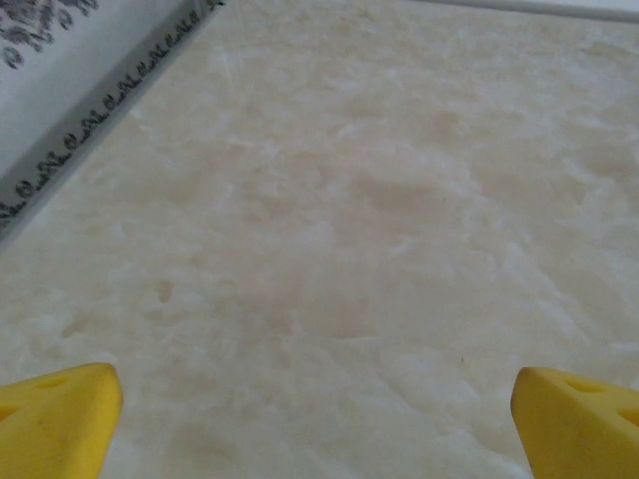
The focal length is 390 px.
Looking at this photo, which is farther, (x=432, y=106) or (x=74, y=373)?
(x=432, y=106)

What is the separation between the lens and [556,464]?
3.12 inches

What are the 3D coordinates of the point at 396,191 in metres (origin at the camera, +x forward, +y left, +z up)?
(0.252, -0.054, 0.033)

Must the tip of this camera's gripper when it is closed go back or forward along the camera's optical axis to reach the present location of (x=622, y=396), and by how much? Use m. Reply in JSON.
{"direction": "back", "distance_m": 0.020}

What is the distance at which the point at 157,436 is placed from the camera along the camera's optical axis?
17.3 cm

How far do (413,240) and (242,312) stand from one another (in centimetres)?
10.6

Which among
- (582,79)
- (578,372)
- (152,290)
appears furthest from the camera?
(582,79)

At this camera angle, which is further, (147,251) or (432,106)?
(432,106)

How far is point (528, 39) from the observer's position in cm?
35.2

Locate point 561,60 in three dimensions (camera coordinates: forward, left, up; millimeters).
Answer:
(331, -212, 156)

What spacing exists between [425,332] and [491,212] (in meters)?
0.094

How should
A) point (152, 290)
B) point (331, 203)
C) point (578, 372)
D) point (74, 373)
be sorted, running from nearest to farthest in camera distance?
point (74, 373)
point (578, 372)
point (152, 290)
point (331, 203)

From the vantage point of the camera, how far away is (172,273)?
22.2 centimetres

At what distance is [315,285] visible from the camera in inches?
8.46

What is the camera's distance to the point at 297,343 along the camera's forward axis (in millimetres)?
196

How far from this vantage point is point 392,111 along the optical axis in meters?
0.299

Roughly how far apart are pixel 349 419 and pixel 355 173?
154 millimetres

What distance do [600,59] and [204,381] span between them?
0.396m

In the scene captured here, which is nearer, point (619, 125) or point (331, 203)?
point (331, 203)

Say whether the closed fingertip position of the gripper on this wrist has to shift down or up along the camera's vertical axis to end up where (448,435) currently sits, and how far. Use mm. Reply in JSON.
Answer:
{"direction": "down", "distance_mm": 50}

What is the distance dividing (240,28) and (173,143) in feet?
0.548

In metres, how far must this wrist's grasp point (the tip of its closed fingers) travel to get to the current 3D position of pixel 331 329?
0.107

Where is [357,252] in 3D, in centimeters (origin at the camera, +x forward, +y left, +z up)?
(22.6, -2.6, -0.6)

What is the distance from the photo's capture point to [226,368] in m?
0.190

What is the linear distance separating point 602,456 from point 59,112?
40.0 centimetres

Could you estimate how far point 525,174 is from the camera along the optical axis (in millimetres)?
257

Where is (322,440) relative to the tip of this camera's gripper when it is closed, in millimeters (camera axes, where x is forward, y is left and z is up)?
(77, -4, -52)
